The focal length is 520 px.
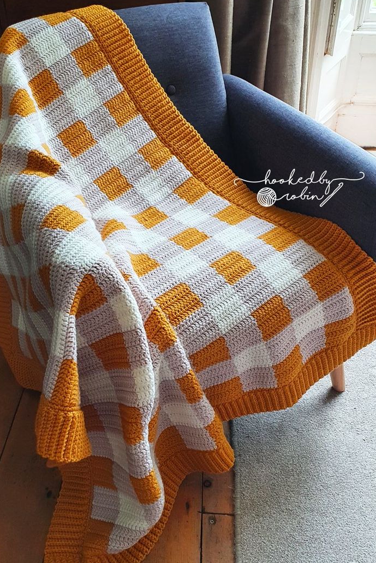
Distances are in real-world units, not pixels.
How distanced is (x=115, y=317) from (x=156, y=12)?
785 mm

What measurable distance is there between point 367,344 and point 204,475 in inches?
17.9

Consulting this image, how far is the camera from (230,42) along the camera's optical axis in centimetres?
150

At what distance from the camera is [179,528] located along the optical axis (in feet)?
3.42

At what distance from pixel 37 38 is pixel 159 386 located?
2.49ft

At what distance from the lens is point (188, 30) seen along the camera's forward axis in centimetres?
122

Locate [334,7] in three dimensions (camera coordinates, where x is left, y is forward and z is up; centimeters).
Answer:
(-50, 177, 93)

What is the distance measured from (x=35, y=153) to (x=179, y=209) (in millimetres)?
341

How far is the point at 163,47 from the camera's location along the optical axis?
1211 mm

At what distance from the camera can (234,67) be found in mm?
1656

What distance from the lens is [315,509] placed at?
1.06 m

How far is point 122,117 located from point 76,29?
205mm

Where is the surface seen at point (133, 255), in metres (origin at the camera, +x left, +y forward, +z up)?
(0.10, 1.01, 0.05)

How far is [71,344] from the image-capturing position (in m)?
0.77

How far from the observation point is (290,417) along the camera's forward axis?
4.05ft

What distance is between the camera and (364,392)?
1285 mm

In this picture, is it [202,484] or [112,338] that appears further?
[202,484]

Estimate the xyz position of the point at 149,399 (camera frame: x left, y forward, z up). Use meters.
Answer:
(0.06, 0.83, -0.19)

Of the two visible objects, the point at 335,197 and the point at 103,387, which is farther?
the point at 335,197

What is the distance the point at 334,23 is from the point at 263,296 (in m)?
1.29

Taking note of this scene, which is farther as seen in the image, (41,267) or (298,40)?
(298,40)

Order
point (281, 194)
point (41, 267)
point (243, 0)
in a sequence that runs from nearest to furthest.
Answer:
point (41, 267)
point (281, 194)
point (243, 0)

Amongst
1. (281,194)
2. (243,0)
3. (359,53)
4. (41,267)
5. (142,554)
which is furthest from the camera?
(359,53)
